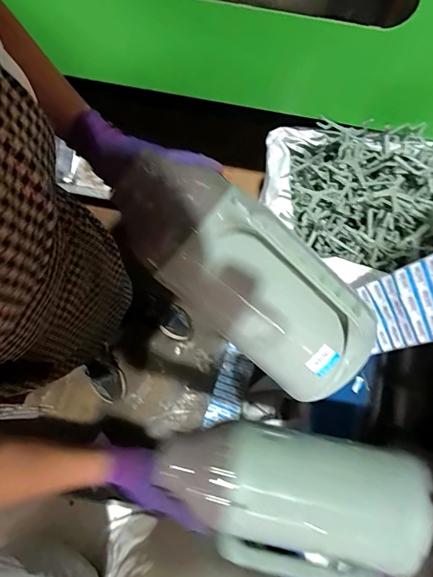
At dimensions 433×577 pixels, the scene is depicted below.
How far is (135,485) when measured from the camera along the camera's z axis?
55.2 centimetres

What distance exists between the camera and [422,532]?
47.4 centimetres

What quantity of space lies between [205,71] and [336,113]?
11.26 inches

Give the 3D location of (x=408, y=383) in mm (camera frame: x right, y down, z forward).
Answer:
(416, 206, 826)

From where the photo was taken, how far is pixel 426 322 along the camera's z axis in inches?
20.99

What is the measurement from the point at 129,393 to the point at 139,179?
3.299 feet

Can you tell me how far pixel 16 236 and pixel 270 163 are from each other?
698 millimetres

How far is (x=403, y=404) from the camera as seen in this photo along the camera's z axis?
777 millimetres

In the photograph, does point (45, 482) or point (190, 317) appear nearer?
point (45, 482)

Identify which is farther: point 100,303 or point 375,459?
point 100,303

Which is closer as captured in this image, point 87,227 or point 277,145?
point 87,227

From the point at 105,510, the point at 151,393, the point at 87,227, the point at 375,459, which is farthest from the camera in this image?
the point at 151,393

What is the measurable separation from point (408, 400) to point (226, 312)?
554 millimetres

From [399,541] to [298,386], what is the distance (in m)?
0.228

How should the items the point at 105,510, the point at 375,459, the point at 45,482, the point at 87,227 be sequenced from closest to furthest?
the point at 45,482 → the point at 375,459 → the point at 87,227 → the point at 105,510

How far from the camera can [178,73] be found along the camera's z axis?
77.4 centimetres

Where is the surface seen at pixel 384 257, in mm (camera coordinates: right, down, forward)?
(336, -63, 763)

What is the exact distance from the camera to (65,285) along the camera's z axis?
0.583 meters

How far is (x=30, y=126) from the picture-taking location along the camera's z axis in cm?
31.2

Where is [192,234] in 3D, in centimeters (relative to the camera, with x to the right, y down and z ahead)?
(-2.6, -5.9, 41.7)

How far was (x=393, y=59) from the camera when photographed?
721 mm

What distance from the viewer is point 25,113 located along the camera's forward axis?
306 mm

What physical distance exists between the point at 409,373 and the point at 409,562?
1.423 feet
